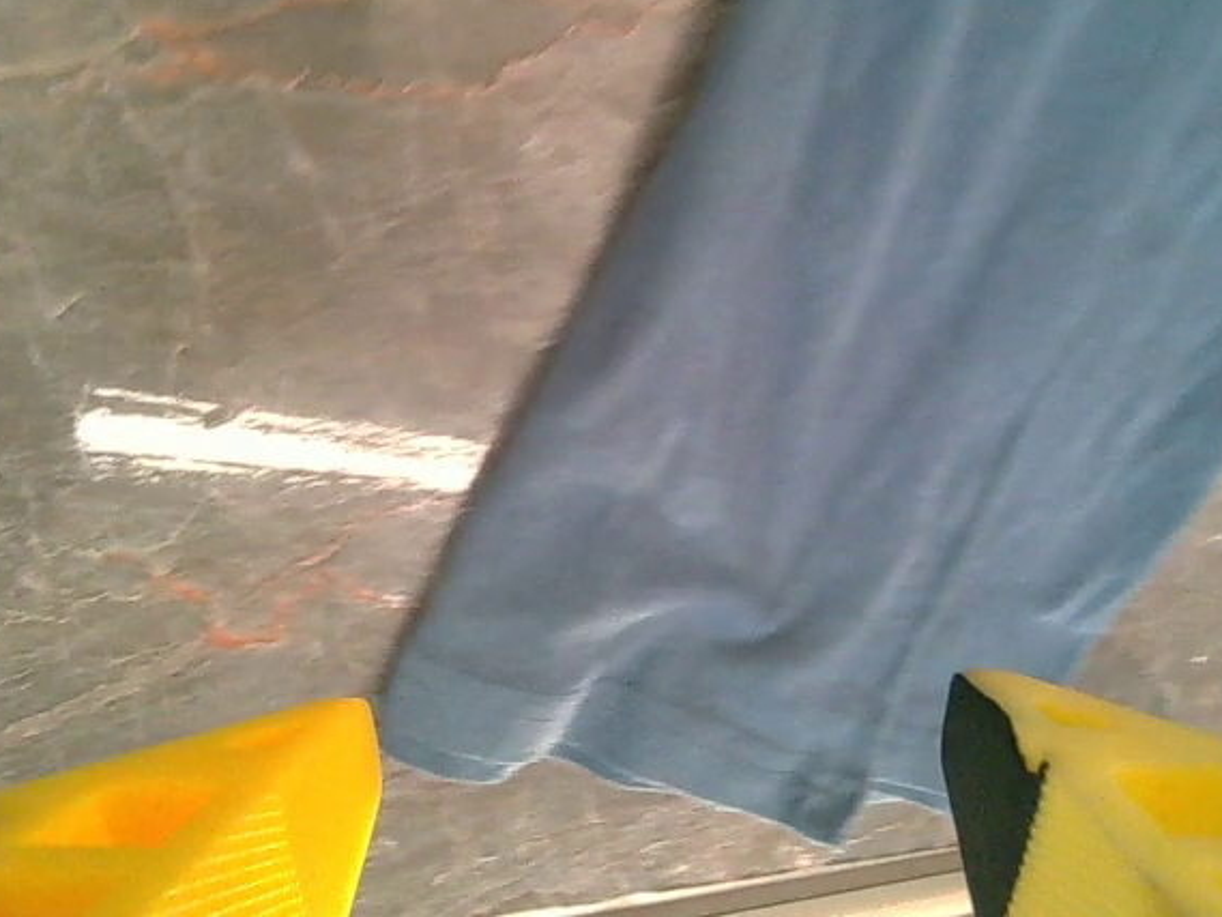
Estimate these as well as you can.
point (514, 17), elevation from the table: 0 cm
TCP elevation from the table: 8 cm
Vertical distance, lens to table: 14 cm
